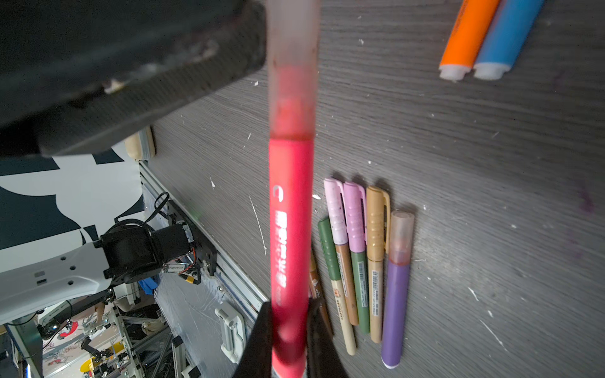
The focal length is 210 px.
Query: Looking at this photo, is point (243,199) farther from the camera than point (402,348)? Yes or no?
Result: yes
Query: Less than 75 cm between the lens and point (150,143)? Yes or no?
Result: yes
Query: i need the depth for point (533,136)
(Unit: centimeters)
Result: 11.1 cm
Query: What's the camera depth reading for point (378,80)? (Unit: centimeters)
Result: 15.4 cm
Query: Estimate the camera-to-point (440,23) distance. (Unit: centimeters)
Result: 12.6 cm
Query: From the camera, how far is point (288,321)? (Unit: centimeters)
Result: 7.7 cm
